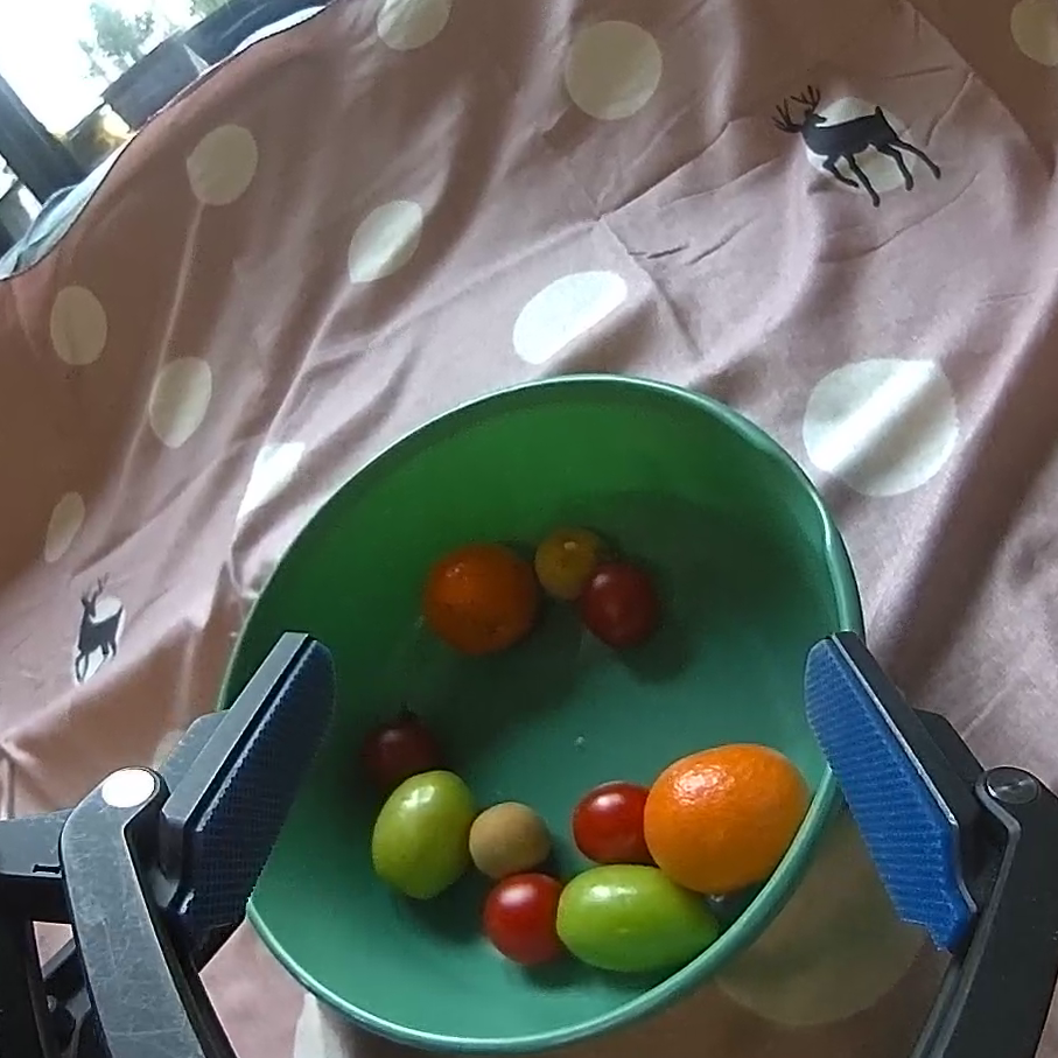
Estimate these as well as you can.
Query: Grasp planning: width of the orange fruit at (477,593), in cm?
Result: Probably around 4.3 cm.
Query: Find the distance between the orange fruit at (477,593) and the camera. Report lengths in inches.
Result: 10.1 in.
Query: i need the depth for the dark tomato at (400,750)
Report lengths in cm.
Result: About 24.5 cm.
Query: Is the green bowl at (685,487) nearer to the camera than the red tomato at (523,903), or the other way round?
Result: The red tomato sits closer.
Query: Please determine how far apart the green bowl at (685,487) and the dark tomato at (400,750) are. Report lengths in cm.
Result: I get 14.3 cm.
